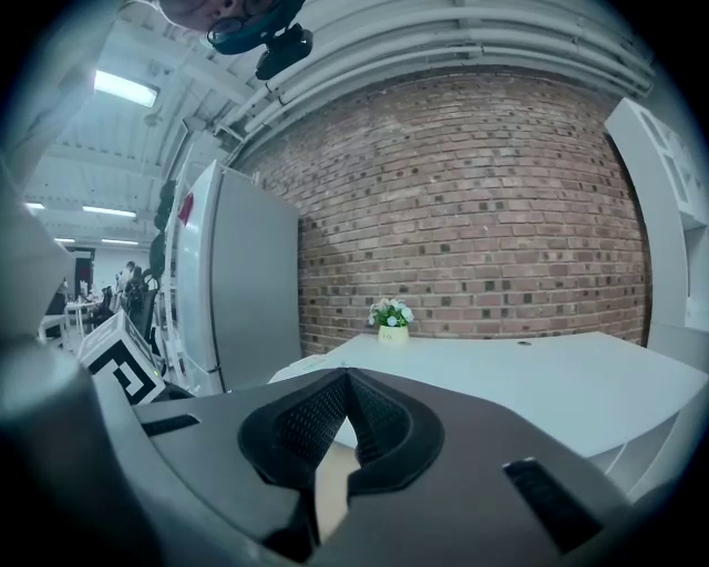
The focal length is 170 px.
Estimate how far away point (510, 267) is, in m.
0.54
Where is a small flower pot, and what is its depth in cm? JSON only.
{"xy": [390, 336], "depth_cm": 62.5}
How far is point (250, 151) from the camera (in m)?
1.29
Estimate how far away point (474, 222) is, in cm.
60.1
